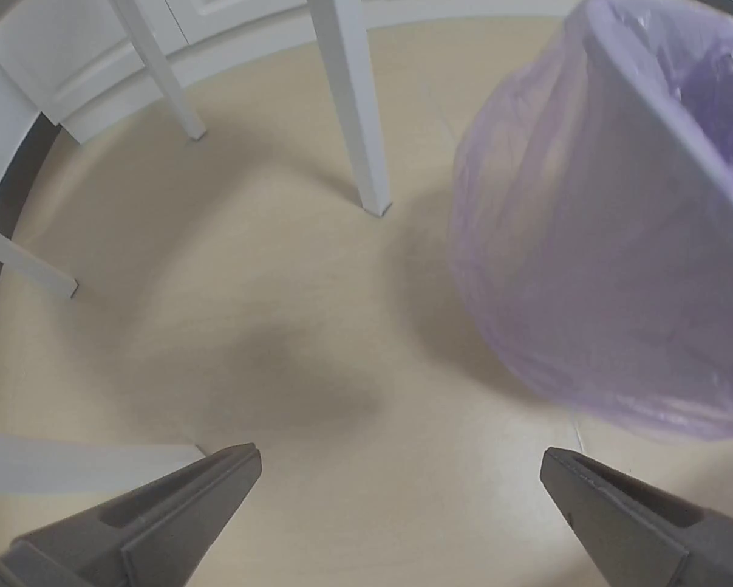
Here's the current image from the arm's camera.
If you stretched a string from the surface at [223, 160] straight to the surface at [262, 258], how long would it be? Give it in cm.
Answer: ~20.9 cm
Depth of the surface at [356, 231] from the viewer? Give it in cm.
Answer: ~34.6 cm
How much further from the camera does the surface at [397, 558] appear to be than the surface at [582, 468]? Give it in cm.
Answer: ~15.3 cm
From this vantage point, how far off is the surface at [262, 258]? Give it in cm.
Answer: ~35.3 cm
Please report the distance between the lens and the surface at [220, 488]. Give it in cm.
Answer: ~7.2 cm
